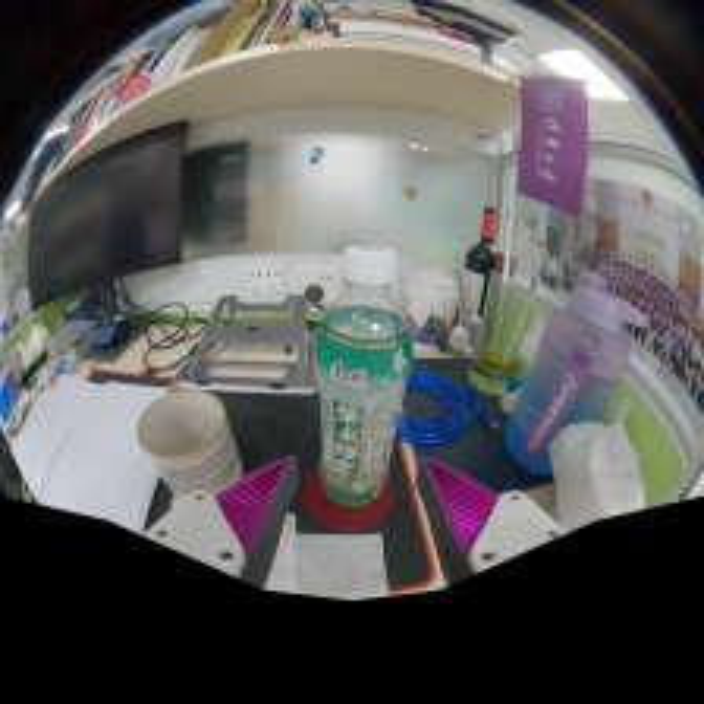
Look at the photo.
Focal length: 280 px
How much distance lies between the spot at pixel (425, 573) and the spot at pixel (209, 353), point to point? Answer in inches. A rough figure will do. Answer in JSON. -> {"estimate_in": 18}
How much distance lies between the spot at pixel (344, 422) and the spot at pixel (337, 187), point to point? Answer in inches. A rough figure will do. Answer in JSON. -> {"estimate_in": 19}
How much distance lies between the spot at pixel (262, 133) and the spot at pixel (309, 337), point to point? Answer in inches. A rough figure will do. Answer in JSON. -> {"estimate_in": 17}
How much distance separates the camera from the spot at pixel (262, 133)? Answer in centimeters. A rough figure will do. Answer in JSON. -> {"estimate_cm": 39}
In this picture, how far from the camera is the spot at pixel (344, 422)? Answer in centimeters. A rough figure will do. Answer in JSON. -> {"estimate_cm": 17}
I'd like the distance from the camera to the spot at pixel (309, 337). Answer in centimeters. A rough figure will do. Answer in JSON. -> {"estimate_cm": 50}
